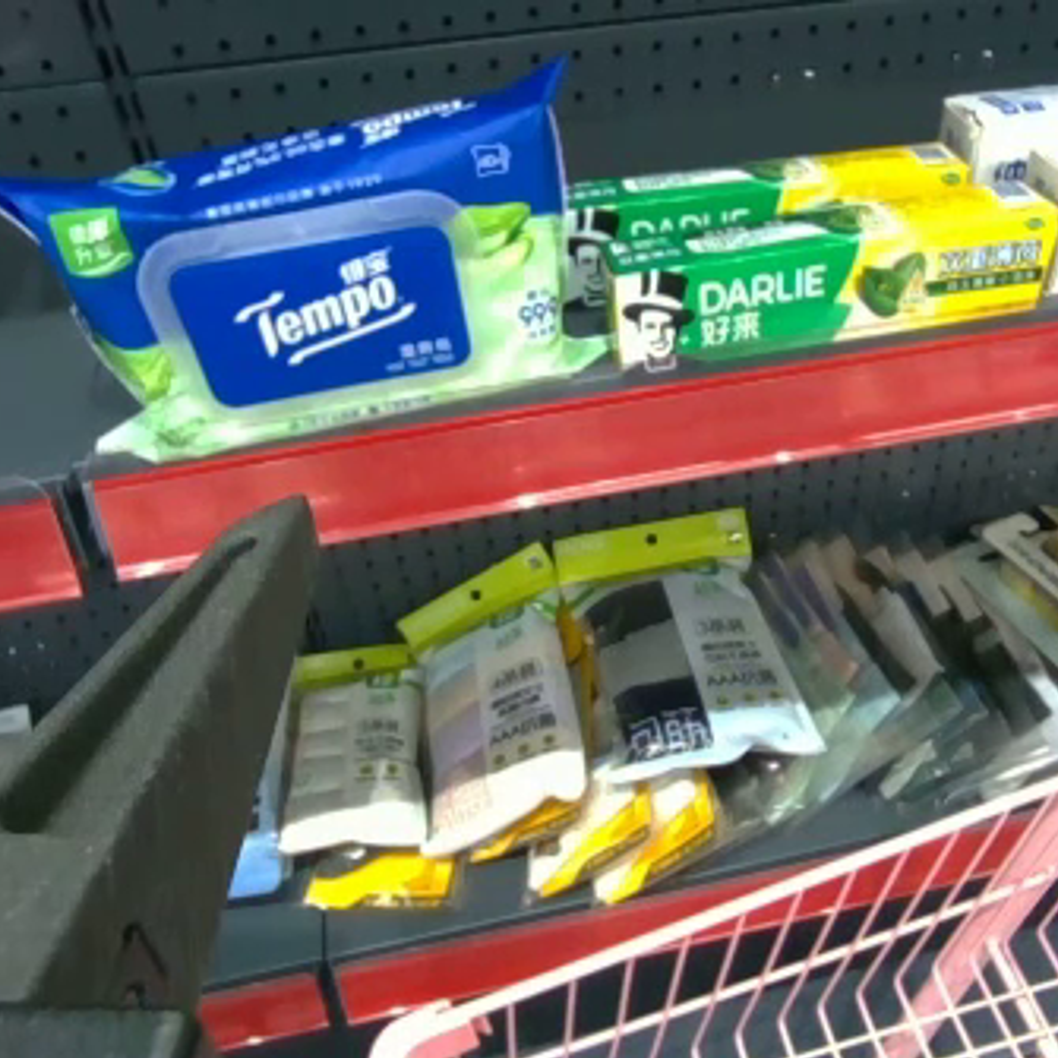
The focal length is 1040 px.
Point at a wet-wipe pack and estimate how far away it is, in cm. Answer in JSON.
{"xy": [311, 273], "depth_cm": 36.9}
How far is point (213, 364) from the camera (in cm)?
37.4
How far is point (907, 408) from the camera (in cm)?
47.5
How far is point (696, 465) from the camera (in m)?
0.462
